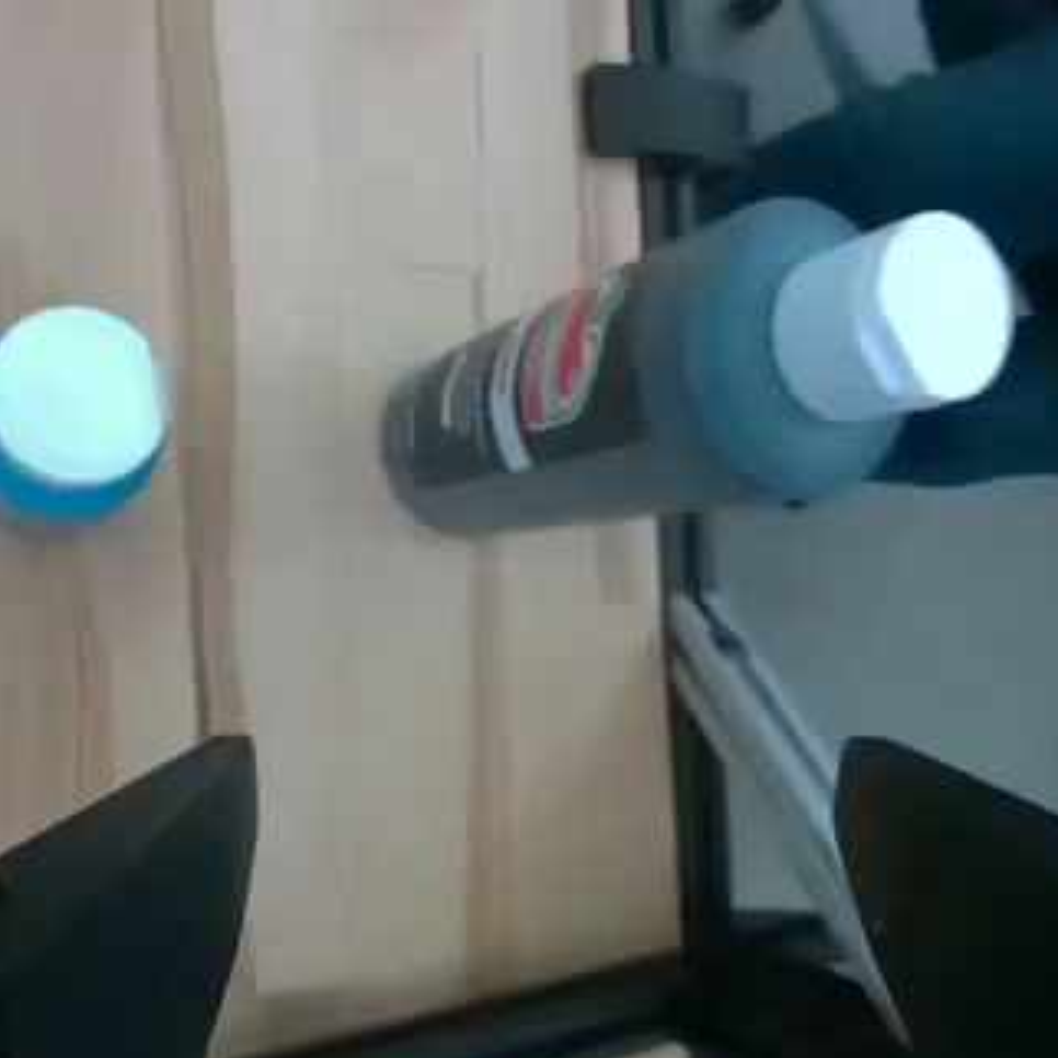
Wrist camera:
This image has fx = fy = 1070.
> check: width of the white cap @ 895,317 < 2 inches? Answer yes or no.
Yes.
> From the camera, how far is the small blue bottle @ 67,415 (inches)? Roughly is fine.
6
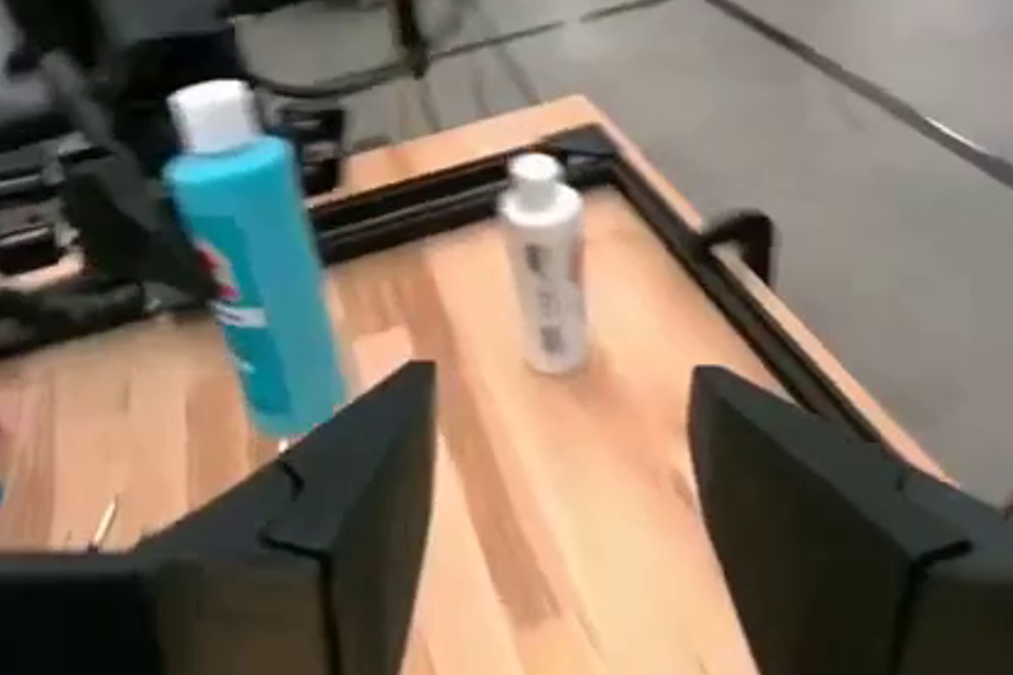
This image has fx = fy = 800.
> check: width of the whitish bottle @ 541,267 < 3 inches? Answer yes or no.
Yes.
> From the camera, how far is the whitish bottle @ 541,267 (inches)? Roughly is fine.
20
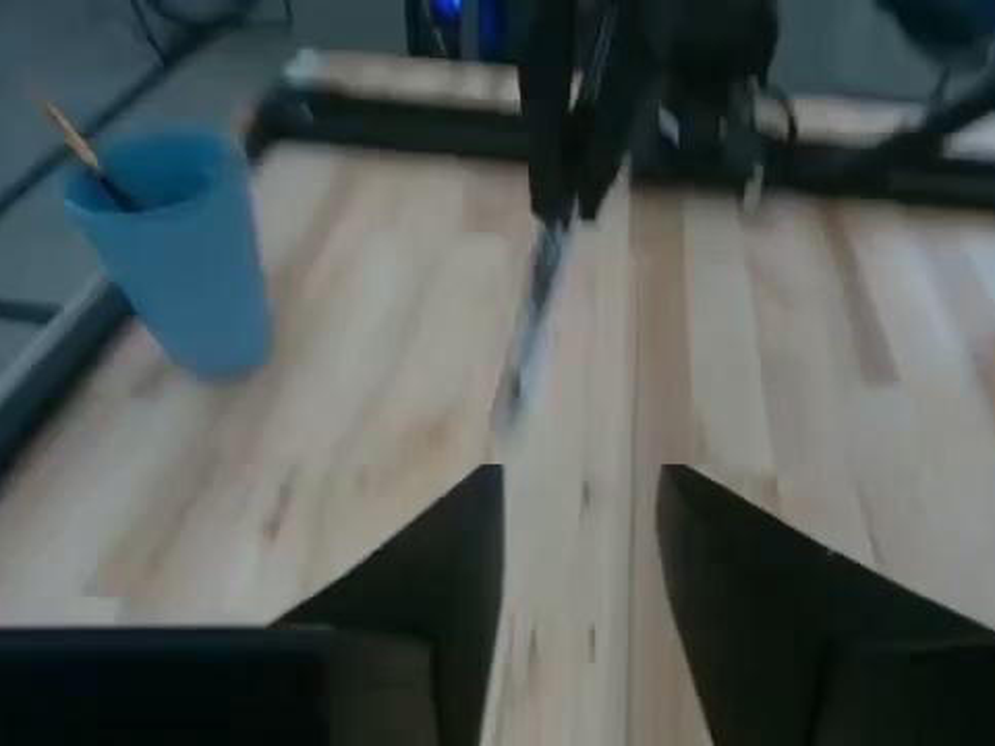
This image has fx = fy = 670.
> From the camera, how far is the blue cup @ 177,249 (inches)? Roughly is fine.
12
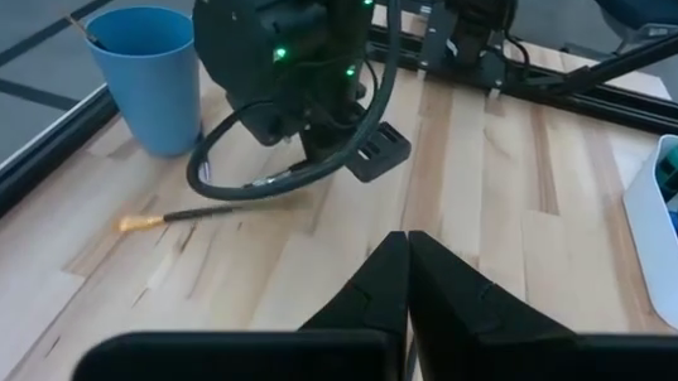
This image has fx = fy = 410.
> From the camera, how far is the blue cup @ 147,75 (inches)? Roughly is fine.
13
